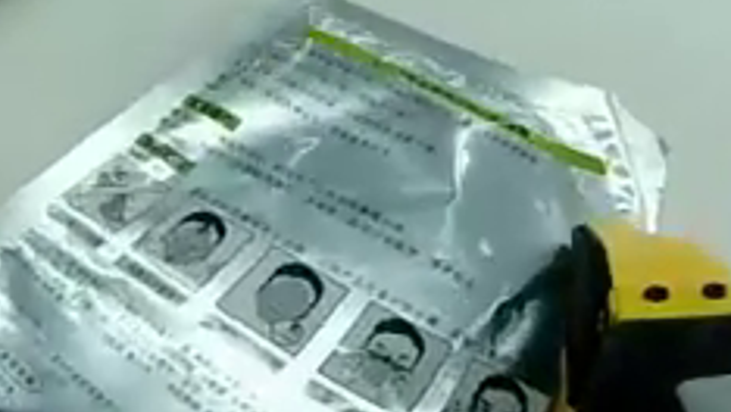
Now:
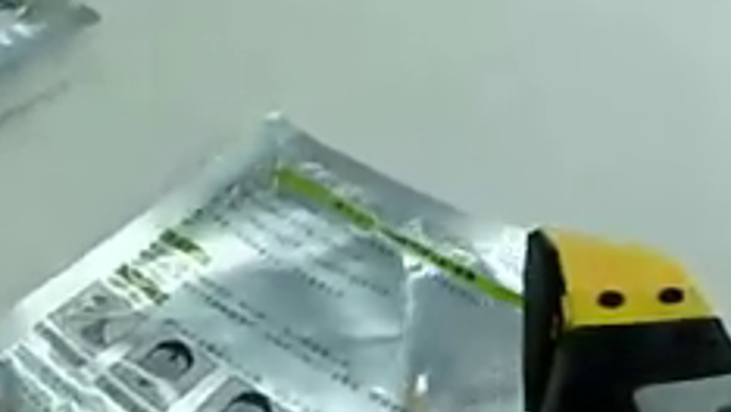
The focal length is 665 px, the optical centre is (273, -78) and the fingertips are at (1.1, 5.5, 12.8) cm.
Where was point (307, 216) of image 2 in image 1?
[342, 73]
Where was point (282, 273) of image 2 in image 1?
[320, 132]
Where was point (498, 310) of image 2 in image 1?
[557, 168]
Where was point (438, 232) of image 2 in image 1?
[488, 88]
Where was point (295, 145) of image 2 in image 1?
[324, 4]
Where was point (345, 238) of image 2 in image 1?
[385, 94]
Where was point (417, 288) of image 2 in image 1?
[469, 144]
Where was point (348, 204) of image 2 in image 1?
[386, 61]
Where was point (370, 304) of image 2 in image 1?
[420, 161]
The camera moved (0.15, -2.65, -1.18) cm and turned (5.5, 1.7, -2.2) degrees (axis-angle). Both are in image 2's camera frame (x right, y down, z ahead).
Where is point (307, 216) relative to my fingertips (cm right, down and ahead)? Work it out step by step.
In image 1: (342, 73)
Lens distortion: too large to triangulate
Estimated depth ≈ 16.5 cm
Right of the camera ≈ 0.9 cm
Down from the camera ≈ 7.9 cm
Offset = (right, down, depth) - fingertips = (0.9, 7.9, 16.5) - (1.1, 5.5, 12.8) = (-0.2, 2.4, 3.7) cm
Between the fingers? no
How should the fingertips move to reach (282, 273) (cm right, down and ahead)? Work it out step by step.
In image 1: (320, 132)
Lens distortion: too large to triangulate
Estimated depth ≈ 14.7 cm
Right of the camera ≈ 0.2 cm
Down from the camera ≈ 8.6 cm
Offset = (right, down, depth) - fingertips = (0.2, 8.6, 14.7) - (1.1, 5.5, 12.8) = (-0.9, 3.1, 1.9) cm
Between the fingers? no
